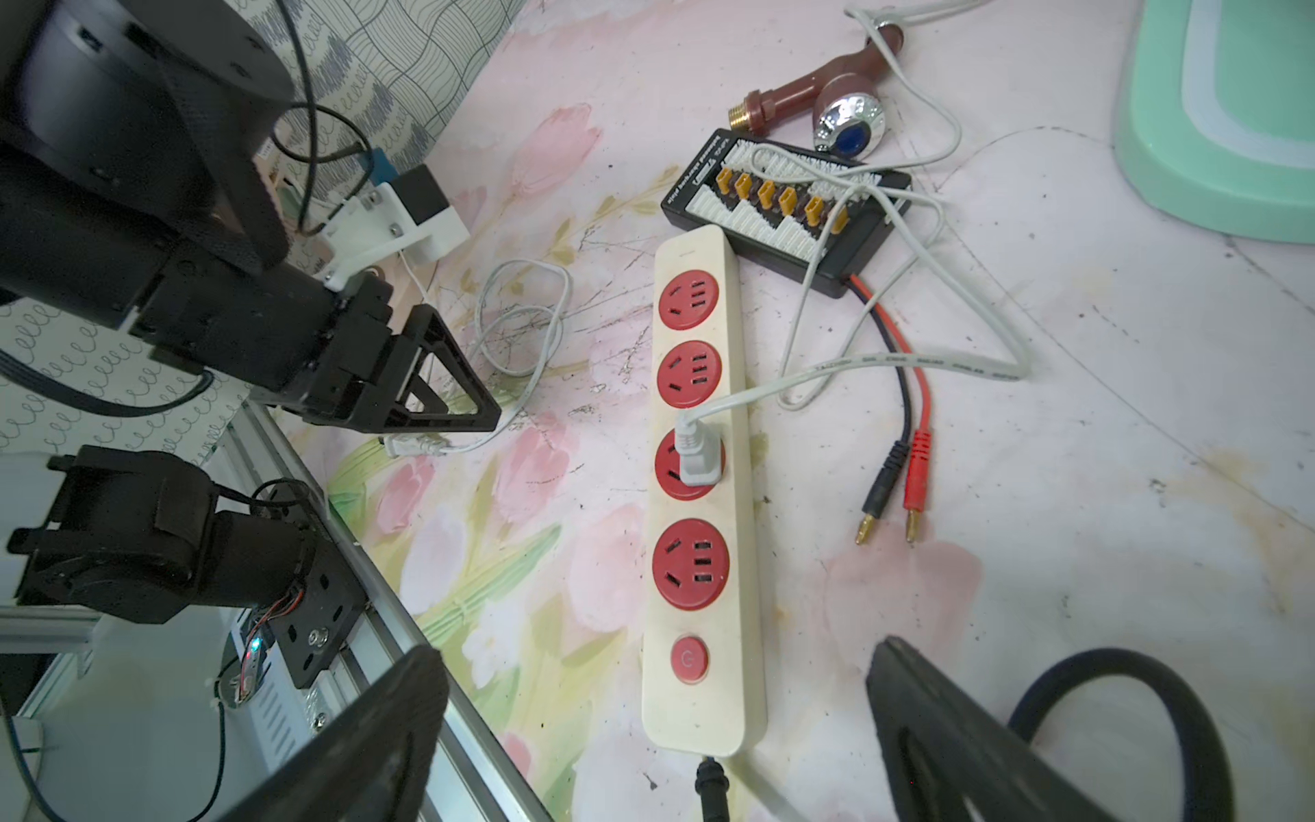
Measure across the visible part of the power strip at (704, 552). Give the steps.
Actual size ≈ 24.8 cm
Edge pixels: (704, 227), (704, 754)
Size in pixels = 754 − 227 = 527 px
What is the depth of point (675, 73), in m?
0.41
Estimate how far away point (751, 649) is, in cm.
19.4
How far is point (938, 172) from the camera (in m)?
0.26
